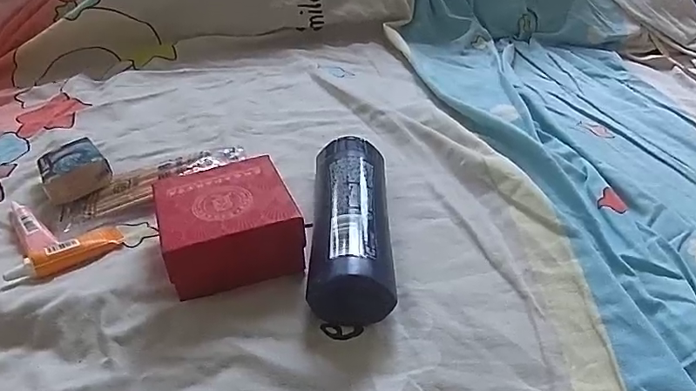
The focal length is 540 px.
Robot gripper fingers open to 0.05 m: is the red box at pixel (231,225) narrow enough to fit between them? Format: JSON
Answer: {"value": false}
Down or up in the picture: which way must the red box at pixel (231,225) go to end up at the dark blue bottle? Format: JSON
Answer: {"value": "down"}
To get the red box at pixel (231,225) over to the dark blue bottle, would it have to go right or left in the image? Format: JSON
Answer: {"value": "right"}
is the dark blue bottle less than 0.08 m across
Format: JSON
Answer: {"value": true}
